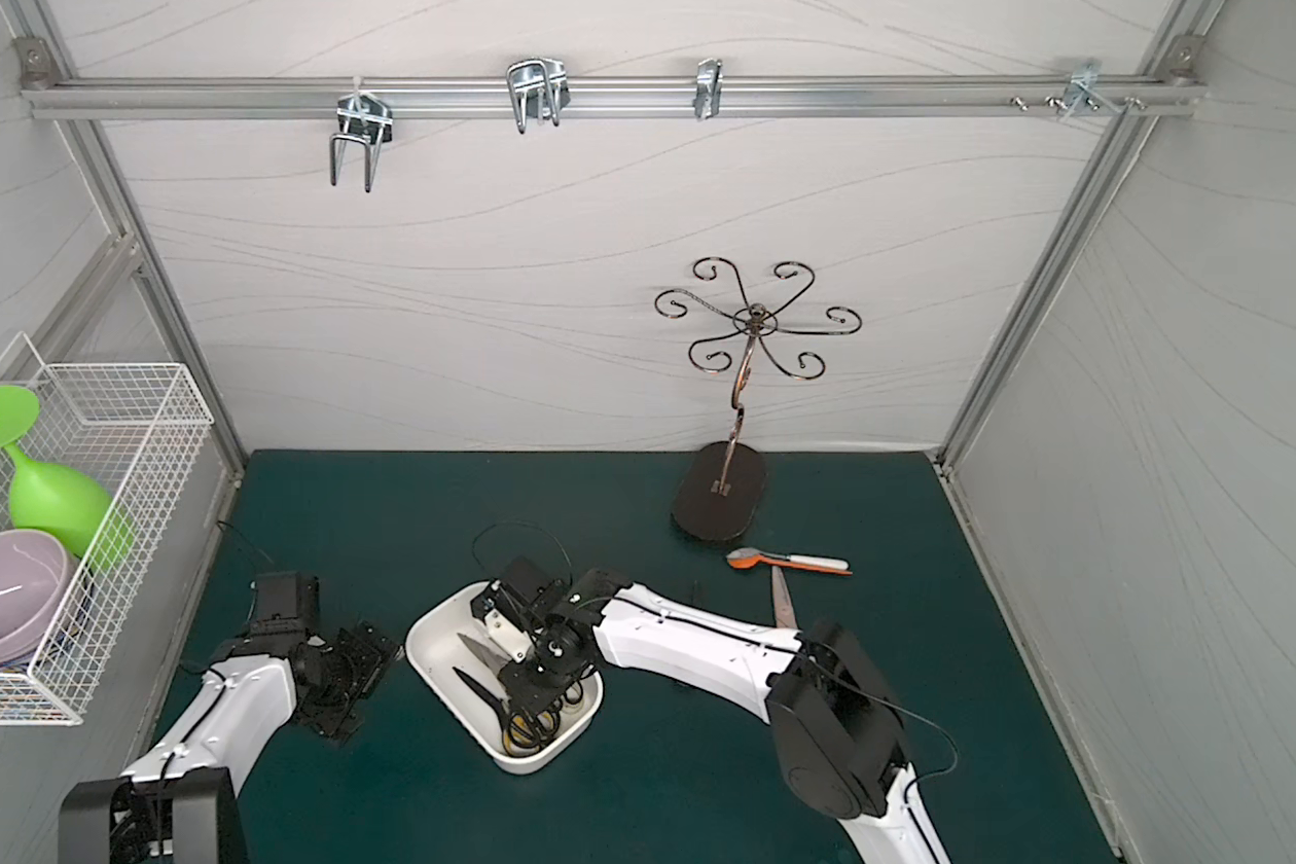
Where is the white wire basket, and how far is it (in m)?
(48, 519), 0.647 m
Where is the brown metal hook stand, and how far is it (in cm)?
(707, 505), 117.1 cm
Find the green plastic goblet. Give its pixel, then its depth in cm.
(83, 514), 64.2 cm
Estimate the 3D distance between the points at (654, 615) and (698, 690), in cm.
7.2
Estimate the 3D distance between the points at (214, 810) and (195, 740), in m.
0.08
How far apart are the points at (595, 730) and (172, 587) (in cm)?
64.5
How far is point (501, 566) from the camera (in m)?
0.76
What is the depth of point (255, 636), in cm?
71.5
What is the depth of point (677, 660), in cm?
63.3
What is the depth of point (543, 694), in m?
0.83
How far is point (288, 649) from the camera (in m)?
0.64
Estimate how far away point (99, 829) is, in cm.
43.8
